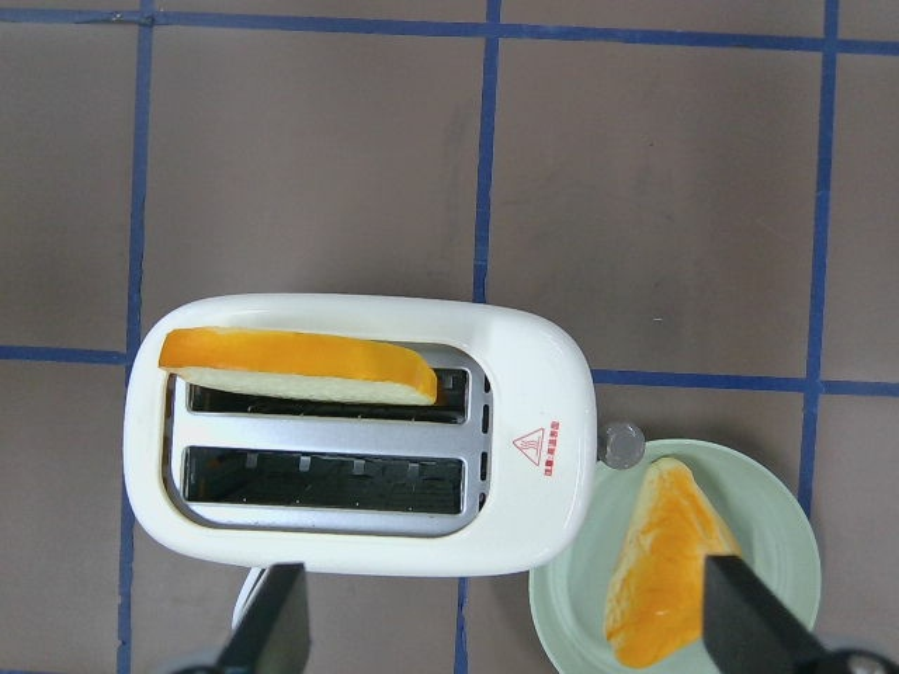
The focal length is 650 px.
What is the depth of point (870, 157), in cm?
45.8
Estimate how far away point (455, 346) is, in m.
0.301
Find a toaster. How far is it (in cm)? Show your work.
Pixel: (469, 483)
Edge pixels: (125, 423), (595, 446)
Span in pixels = sqrt((595 - 125)^2 + (446 - 423)^2) = 471 px
Actual span ≈ 21.7 cm
Distance from the camera = focal length * actual span / span in pixels = 650 * 21.7 / 471 = 29.9 cm
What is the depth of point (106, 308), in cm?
46.7
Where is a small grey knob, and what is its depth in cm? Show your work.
Pixel: (622, 443)
Edge pixels: (620, 421), (620, 468)
Span in pixels = 468 - 421 = 47 px
Actual span ≈ 2.3 cm
Distance from the camera = focal length * actual span / span in pixels = 650 * 2.3 / 47 = 31.8 cm
